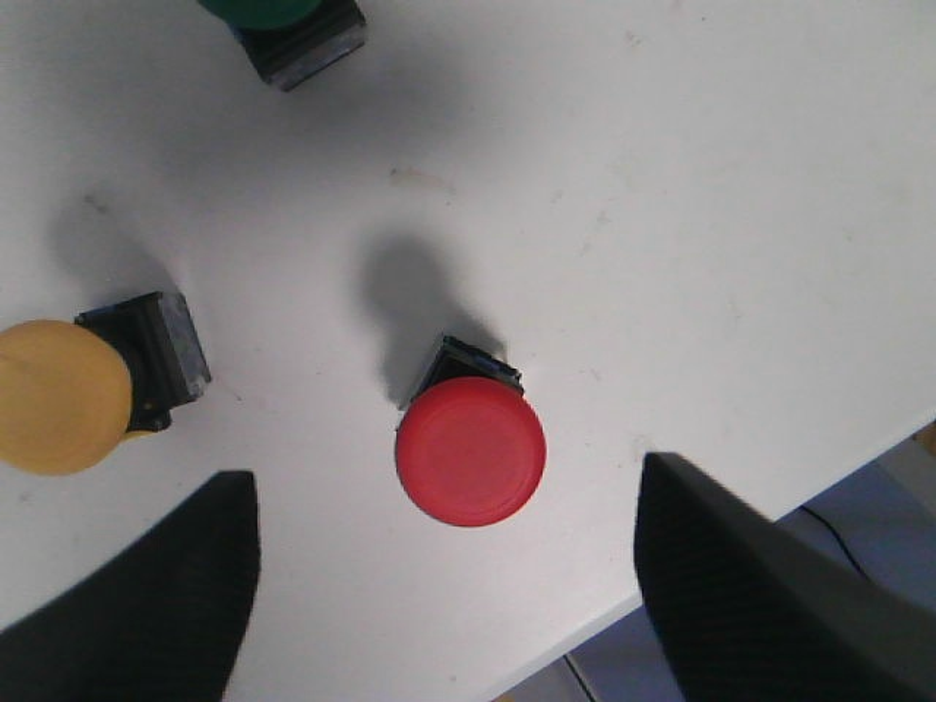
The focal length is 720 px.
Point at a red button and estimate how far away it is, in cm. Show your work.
Position in the image: (470, 439)
Opposite edges: (397, 451), (544, 451)
Apparent size = 544 − 397 = 147 px
Real size ≈ 3.7 cm
Depth = focal length × real size / apparent size = 720 × 3.7 / 147 = 18.1 cm
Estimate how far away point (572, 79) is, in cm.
25.0
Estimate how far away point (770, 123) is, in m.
0.256
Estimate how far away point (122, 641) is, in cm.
7.0
